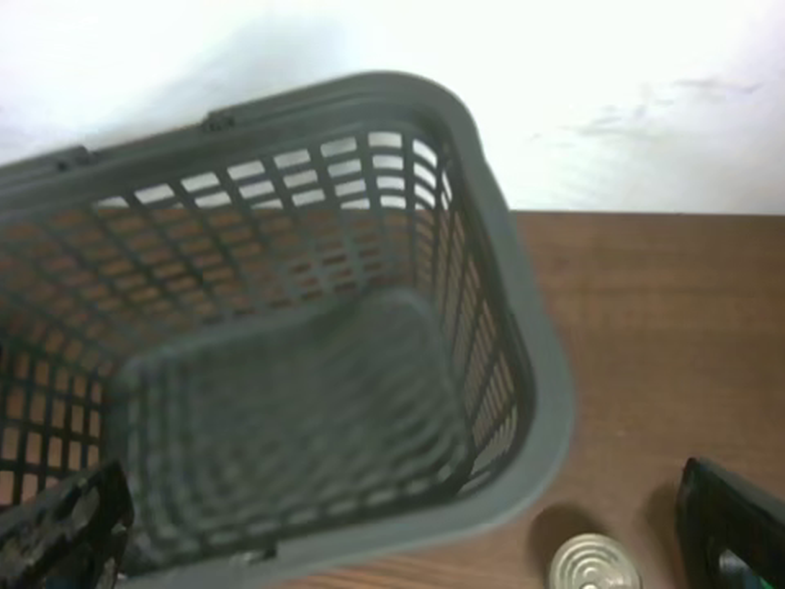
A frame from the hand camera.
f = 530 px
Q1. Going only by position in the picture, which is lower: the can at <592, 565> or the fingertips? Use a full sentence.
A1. In the picture, the can at <592, 565> appears lower than the fingertips.

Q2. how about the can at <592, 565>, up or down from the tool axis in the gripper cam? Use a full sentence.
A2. In the wrist camera frame, the gripper points at the can at <592, 565> by going down.

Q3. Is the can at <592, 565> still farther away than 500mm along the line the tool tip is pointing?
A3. No

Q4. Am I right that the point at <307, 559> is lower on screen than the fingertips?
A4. Yes.

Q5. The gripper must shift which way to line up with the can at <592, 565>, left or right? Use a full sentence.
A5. To grasp the can at <592, 565>, the jaws have to slide right.

